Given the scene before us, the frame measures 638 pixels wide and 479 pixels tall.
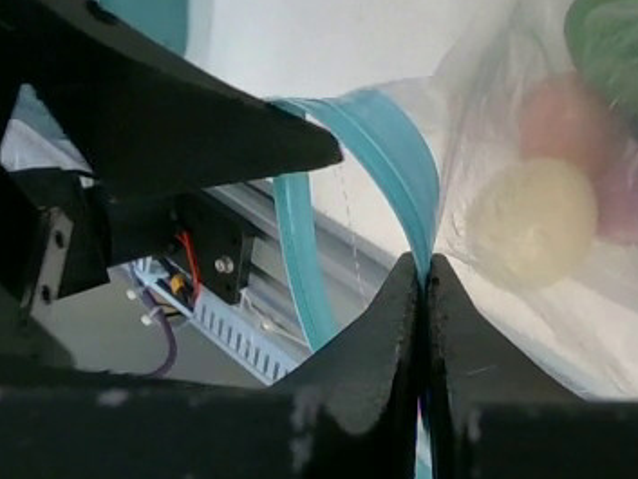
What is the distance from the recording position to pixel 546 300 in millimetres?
341

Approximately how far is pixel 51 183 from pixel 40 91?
0.966 feet

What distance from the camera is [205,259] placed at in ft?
1.809

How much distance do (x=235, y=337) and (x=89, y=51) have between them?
37.7cm

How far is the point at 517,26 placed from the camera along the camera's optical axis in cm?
32.8

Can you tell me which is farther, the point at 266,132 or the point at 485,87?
the point at 485,87

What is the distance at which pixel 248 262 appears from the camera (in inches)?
20.75

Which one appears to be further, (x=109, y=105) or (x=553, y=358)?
(x=553, y=358)

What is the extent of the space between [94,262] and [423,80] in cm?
27.1

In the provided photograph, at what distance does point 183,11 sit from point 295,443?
1.654 feet

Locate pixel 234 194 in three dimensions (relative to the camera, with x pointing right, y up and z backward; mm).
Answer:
(-59, 33, -523)

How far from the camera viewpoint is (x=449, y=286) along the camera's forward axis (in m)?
0.136

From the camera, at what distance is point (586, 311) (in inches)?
13.30

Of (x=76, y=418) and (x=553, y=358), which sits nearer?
(x=76, y=418)

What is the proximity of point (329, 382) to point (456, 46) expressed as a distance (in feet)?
0.984

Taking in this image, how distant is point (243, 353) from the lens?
558mm

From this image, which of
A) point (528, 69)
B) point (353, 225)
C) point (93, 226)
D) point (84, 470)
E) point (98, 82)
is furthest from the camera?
point (93, 226)

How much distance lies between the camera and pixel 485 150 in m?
0.343

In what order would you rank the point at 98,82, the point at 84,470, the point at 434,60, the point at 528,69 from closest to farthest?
1. the point at 84,470
2. the point at 98,82
3. the point at 528,69
4. the point at 434,60

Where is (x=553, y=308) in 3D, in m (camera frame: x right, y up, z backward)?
(0.118, -0.035, -0.343)

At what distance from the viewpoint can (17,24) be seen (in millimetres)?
196

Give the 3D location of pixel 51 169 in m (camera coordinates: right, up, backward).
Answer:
(-0.176, 0.048, -0.501)

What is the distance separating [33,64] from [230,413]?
19.1cm
